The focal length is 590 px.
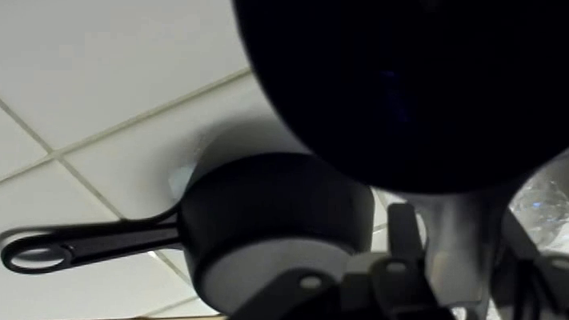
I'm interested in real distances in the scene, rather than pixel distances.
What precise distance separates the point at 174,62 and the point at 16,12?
0.173 ft

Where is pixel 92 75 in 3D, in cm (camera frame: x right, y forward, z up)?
(-7.0, 22.6, 3.1)

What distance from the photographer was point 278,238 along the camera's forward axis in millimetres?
234

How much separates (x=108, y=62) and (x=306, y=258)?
10.8 cm

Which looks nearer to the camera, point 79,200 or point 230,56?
point 230,56

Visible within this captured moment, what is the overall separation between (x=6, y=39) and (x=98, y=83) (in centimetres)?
3.2

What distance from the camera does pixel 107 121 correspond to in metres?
0.239

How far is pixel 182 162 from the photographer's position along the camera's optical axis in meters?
0.256

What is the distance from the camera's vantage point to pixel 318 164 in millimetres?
259

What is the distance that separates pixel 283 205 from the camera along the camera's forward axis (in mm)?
242

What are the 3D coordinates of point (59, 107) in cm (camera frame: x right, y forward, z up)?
(-8.5, 23.4, 2.0)

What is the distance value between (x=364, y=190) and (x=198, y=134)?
80mm

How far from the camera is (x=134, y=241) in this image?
0.280 meters

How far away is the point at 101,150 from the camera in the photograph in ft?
0.817

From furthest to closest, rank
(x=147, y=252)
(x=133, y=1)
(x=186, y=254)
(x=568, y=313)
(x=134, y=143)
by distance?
(x=147, y=252)
(x=186, y=254)
(x=134, y=143)
(x=133, y=1)
(x=568, y=313)

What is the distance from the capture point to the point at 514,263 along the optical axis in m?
0.132

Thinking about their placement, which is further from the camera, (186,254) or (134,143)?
(186,254)

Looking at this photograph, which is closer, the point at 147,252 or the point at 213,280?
the point at 213,280

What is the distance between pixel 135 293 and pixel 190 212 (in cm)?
7.7

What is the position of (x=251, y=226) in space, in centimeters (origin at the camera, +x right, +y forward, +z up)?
(-1.3, 23.8, -2.7)

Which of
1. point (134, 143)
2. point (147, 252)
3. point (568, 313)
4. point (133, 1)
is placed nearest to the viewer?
point (568, 313)

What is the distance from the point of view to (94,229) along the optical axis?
0.911ft
